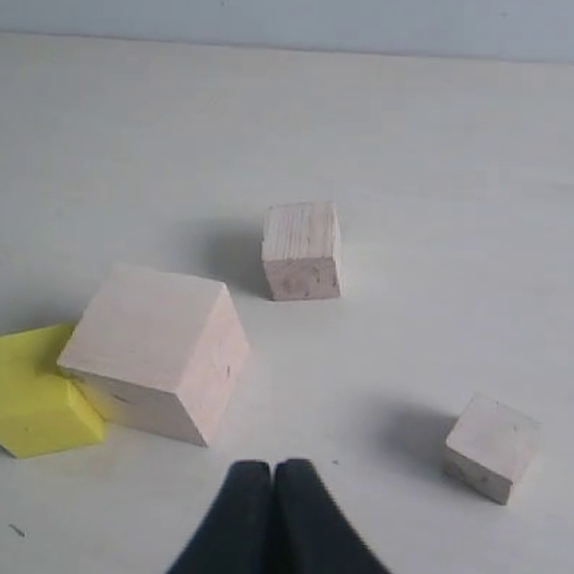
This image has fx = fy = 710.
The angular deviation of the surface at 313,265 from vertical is 3°.
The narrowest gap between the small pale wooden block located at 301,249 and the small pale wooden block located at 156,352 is 4.1 cm.
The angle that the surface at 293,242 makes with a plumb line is 89°.
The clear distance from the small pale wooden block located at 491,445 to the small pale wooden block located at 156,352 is 14.0 cm.
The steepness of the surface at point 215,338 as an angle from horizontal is 89°.
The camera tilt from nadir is 37°.
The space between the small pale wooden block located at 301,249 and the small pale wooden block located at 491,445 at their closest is 12.9 cm.
